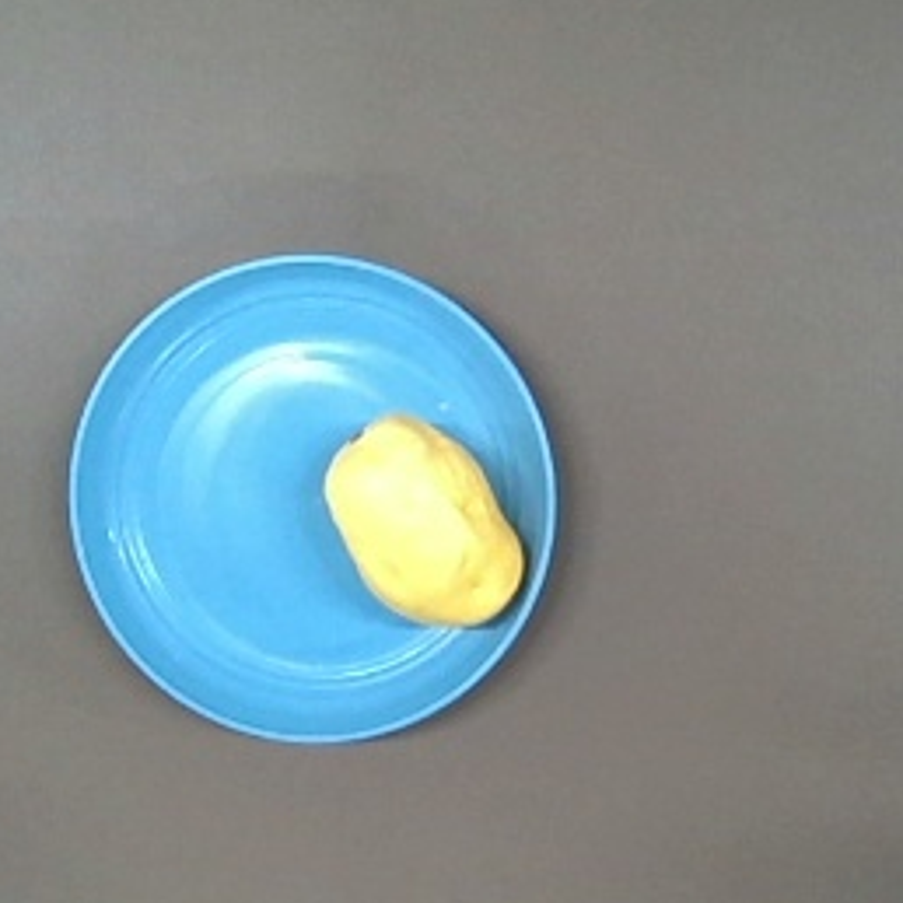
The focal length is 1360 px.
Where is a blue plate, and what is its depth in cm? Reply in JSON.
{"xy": [208, 516], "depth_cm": 56.9}
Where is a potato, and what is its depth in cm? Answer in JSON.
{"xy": [428, 516], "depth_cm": 52.1}
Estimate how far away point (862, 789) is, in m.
0.56
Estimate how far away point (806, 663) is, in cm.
56.1
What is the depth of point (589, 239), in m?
0.55
